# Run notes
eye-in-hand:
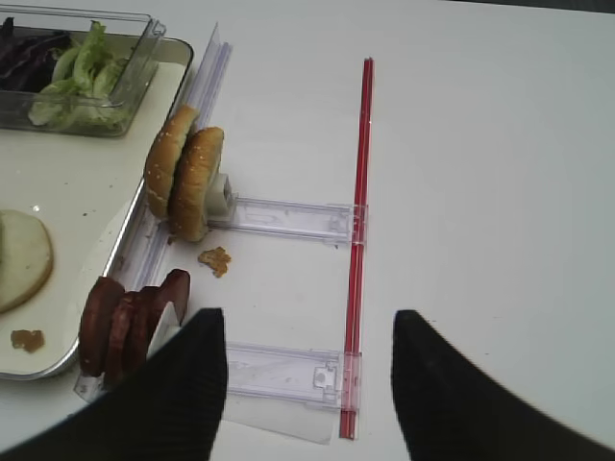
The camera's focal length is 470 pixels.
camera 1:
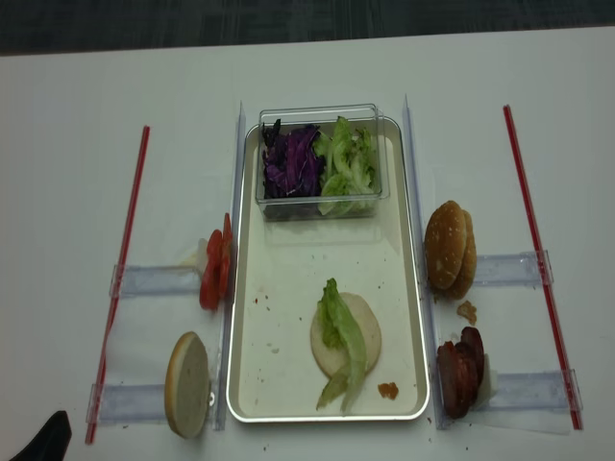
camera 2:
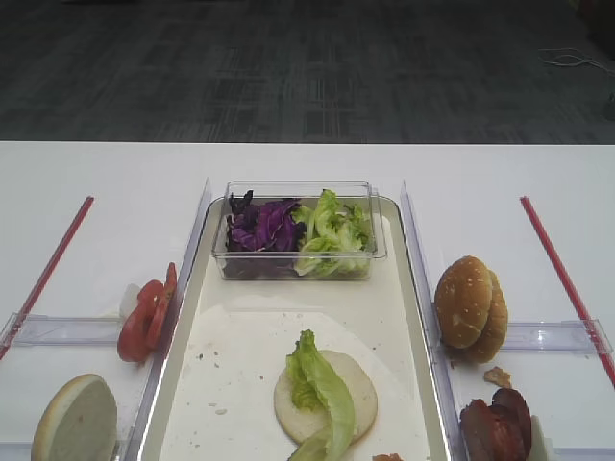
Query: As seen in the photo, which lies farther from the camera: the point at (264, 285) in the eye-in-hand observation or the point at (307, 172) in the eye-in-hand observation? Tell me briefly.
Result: The point at (307, 172) in the eye-in-hand observation is more distant.
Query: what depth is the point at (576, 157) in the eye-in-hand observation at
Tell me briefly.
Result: I'd estimate 0.454 m.
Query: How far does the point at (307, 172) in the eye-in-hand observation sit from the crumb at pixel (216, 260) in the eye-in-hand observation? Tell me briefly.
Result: Best guess: 0.120 m.
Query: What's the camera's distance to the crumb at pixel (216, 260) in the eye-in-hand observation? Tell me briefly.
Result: It's roughly 0.378 m from the lens.
